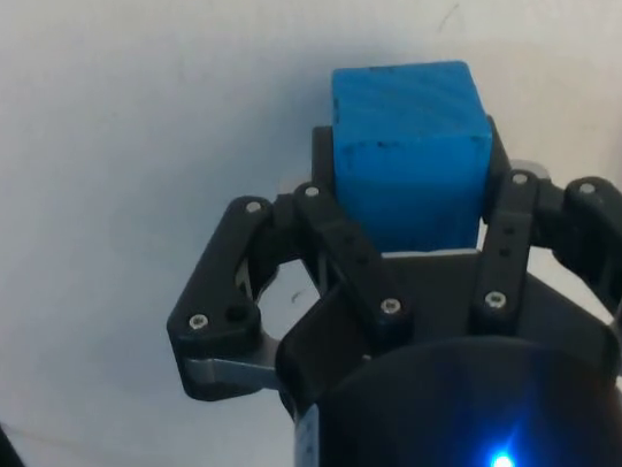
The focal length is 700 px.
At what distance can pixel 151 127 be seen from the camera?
1.089 ft

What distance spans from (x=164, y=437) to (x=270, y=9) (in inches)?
12.83

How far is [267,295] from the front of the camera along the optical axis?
1.317ft

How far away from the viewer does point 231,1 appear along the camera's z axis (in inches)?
11.46

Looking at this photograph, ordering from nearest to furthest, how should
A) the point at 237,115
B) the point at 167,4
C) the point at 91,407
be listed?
the point at 167,4, the point at 237,115, the point at 91,407

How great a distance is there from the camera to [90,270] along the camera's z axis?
0.395 meters

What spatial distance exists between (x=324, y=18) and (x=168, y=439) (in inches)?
13.05

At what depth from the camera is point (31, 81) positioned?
319 millimetres

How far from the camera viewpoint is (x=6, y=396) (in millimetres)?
474

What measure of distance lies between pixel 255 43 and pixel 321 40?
1.11 inches

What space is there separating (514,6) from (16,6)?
0.206 metres

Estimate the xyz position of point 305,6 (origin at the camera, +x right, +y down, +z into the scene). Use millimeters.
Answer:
(-2, -93, 291)

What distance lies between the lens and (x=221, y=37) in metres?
0.301

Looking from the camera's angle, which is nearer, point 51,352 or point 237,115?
point 237,115

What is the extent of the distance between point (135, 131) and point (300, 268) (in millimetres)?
116

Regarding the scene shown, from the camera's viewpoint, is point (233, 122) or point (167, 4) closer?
point (167, 4)

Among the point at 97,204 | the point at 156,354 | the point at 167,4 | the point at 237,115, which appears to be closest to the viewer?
the point at 167,4

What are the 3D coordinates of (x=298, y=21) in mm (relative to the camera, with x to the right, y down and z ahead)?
(-5, -89, 295)

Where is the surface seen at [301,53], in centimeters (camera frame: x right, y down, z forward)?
(-0.4, -7.8, 30.4)

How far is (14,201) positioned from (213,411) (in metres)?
0.197

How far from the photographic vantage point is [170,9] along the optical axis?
11.59 inches

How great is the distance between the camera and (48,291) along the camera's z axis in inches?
16.02

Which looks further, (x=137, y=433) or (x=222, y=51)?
(x=137, y=433)
